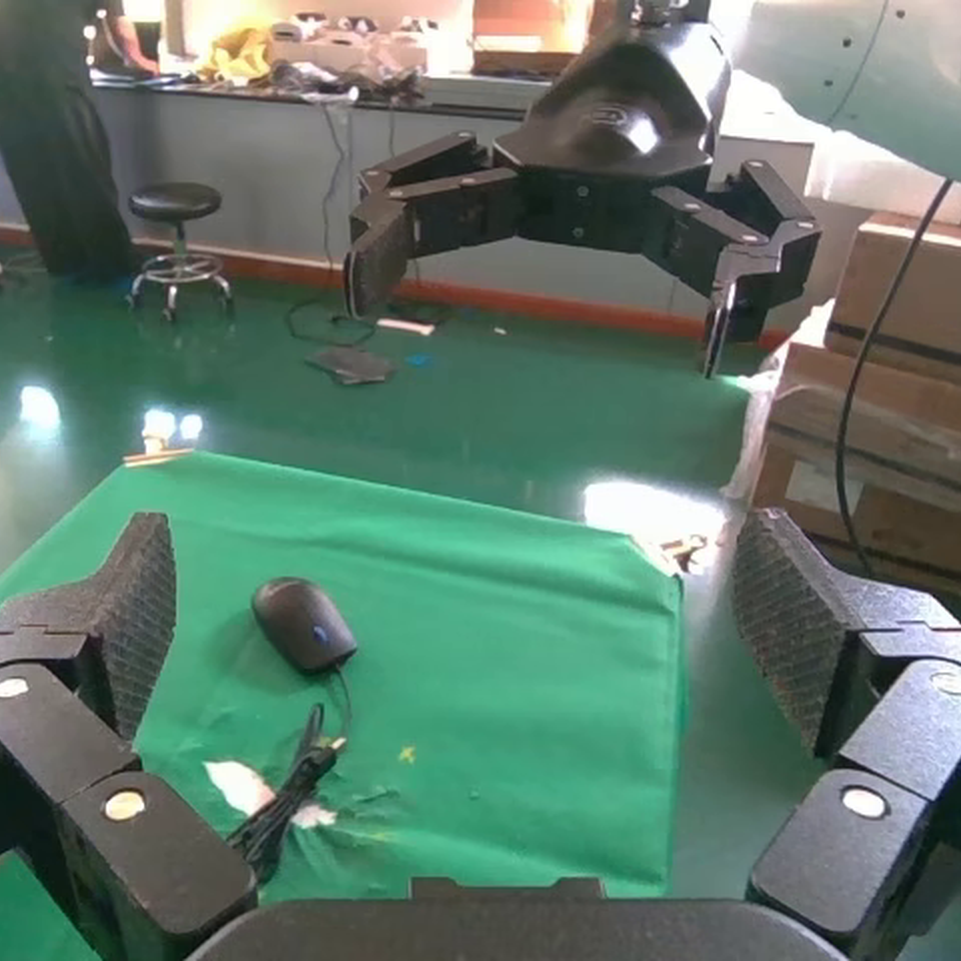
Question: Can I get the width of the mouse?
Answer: about 2.3 inches

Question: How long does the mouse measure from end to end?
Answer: about 3.7 inches

